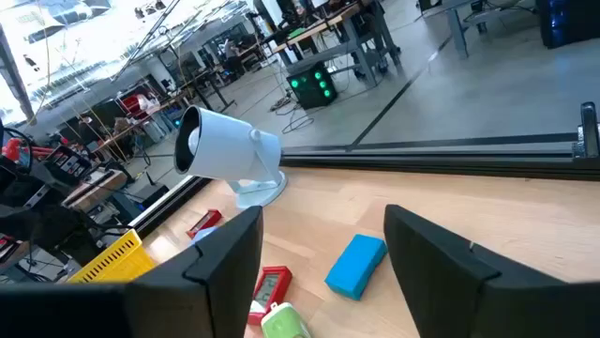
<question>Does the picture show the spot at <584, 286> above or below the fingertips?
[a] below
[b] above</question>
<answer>[a] below</answer>
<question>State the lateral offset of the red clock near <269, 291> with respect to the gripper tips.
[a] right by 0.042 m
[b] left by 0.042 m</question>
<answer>[b] left by 0.042 m</answer>
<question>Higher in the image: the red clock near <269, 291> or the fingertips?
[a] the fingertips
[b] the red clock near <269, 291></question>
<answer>[a] the fingertips</answer>
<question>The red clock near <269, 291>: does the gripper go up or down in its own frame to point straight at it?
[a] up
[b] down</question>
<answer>[b] down</answer>
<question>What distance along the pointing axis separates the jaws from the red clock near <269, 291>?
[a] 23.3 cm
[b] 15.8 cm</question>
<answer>[b] 15.8 cm</answer>
